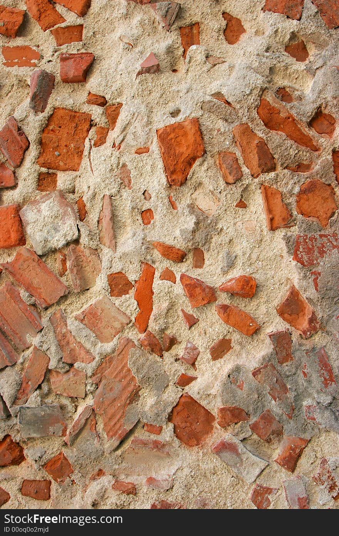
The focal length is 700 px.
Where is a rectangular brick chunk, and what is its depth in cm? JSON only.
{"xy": [104, 319], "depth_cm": 105.3}
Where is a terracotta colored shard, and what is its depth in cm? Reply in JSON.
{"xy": [118, 395], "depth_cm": 103.2}
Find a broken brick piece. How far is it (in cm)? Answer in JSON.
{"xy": [144, 296], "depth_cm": 104.1}
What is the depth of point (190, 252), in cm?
103.4
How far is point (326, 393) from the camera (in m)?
0.972
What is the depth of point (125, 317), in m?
1.047
